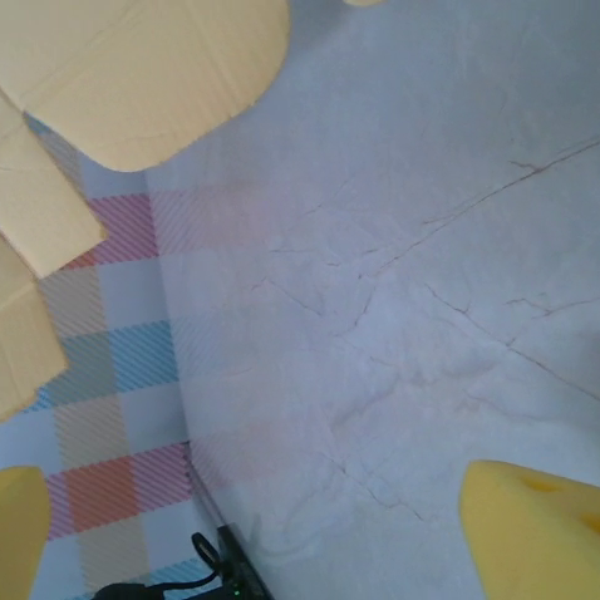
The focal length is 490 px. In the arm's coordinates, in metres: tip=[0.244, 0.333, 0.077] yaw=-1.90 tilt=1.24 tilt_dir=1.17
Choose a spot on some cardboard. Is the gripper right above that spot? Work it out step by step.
Cardboard: pixel (35, 101)
Spot straight below the gripper: (527, 415)
Gap right in the image ≈ -0.119 m
Gap up in the image ≈ 0.069 m
Image right, in the arm's axes = (cos(yaw), sin(yaw)) = (cos(-1.90), sin(-1.90)) = (-0.323, -0.946)
Image up, in the arm's axes = (-sin(yaw), cos(yaw)) = (0.946, -0.323)
Move = gap right · image right + gap up · image up = -0.119 · (-0.323, -0.946) + 0.069 · (0.946, -0.323) = (0.104, 0.090) m
New position = tip + move = (0.244, 0.333) + (0.104, 0.090) = (0.348, 0.423) m
Length of the move = √(0.104² + 0.090²) = 0.138 m
Lined up (within 0.02 m)? 0.138 ≥ 0.02, so no
